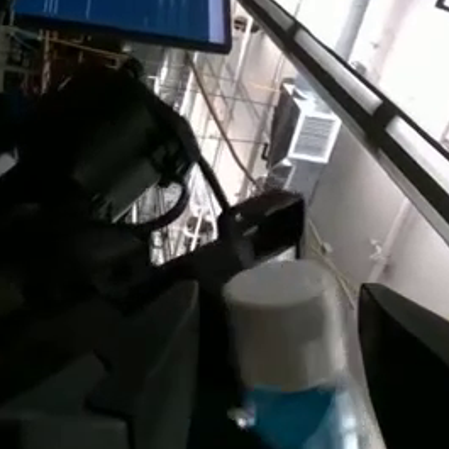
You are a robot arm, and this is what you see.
Question: how wide would u say the white cap is
No need to be exact.
Answer: About 2 centimeters, judging by the image.

